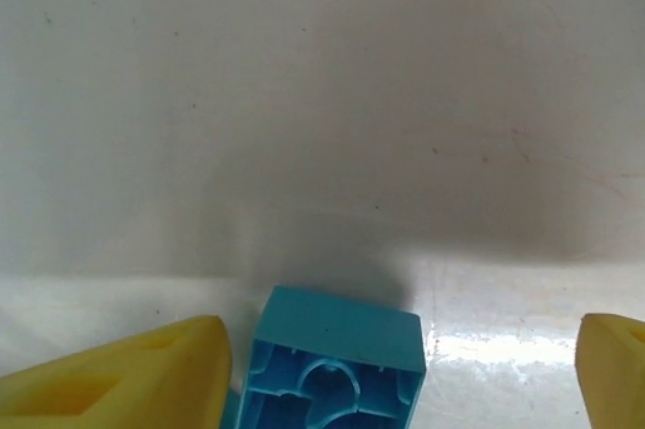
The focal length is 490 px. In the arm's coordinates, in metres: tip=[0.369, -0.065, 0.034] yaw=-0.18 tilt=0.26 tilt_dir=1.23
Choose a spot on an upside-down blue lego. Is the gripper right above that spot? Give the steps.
Upside-down blue lego: at (328, 378)
Going straight down, the gripper lands at: (402, 341)
Gap right in the image ~ -0.014 m
Gap up in the image ~ -0.006 m
Image right, in the arm's axes = (cos(yaw), sin(yaw)) = (cos(-0.18), sin(-0.18)) = (0.984, -0.179)
Image up, in the arm's axes = (-sin(yaw), cos(yaw)) = (0.179, 0.984)
Move = gap right * image right + gap up * image up = -0.014 * (0.984, -0.179) + (-0.006) * (0.179, 0.984) = (-0.015, -0.003) m
Goal = tip + move = (0.369, -0.065) + (-0.015, -0.003) = (0.354, -0.068) m
Distance to move = sqrt((-0.015)**2 + (-0.003)**2) = 0.015 m
Lined up (within 0.02 m)? 0.015 < 0.02, so yes
